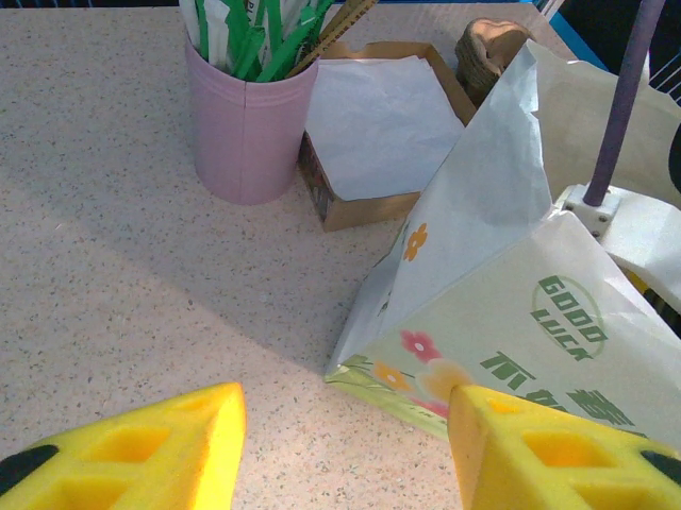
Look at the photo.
The horizontal direction the paper bag at (495, 292) must move in the image to reach the brown box at (338, 215) is left.
versus the brown box at (338, 215), the paper bag at (495, 292) in camera depth: closer
